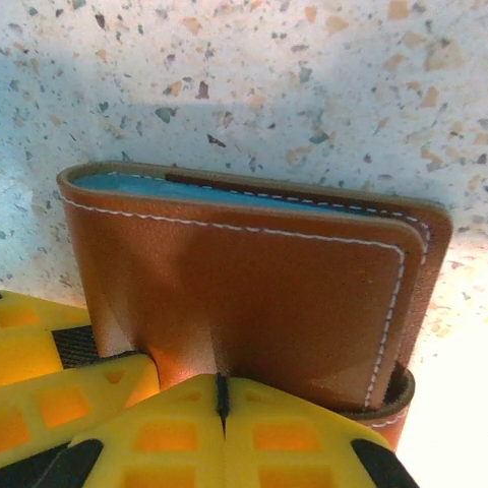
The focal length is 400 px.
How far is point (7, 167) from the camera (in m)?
0.105
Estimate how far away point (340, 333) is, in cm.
7.6
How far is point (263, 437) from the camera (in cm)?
7.1
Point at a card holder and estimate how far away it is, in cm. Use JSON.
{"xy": [294, 289], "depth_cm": 7.4}
